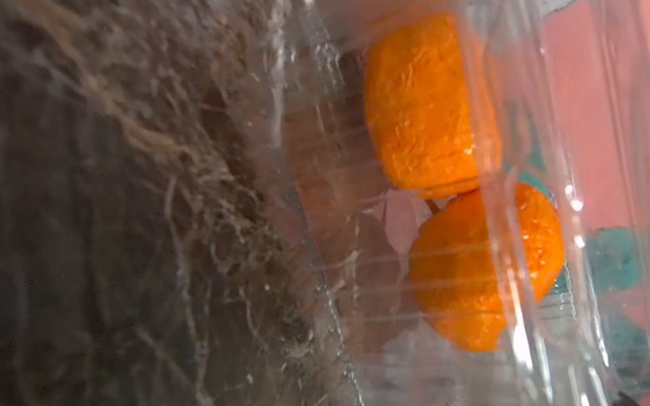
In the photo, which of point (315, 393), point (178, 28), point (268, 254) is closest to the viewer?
point (178, 28)

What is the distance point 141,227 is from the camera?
0.083m

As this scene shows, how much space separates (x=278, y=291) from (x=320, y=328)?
0.028 metres

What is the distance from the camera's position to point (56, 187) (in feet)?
0.231

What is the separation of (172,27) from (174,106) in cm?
1.3

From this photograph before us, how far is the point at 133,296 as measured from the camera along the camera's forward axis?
0.268 ft

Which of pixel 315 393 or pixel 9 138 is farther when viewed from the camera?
pixel 315 393

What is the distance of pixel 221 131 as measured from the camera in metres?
0.100

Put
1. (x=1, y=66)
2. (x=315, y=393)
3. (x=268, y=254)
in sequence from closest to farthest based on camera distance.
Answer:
1. (x=1, y=66)
2. (x=268, y=254)
3. (x=315, y=393)

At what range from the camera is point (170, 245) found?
8.8 cm

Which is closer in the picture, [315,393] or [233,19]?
[233,19]

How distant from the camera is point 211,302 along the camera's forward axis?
0.098 meters

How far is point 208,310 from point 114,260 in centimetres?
2.4

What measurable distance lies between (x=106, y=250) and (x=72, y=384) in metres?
0.019

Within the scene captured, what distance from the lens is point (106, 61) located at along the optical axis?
0.077 meters

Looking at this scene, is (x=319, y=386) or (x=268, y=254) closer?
(x=268, y=254)

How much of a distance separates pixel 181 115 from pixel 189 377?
4.7cm

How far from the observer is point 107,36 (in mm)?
77

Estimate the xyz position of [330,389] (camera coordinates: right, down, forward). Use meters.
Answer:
(0.003, 0.057, 0.147)

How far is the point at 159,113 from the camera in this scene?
0.281ft

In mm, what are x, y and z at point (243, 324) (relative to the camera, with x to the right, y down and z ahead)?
(-18, 26, 107)

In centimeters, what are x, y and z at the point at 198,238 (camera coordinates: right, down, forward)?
(-2.4, 0.7, 9.4)

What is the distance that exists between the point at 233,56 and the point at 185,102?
0.017 m
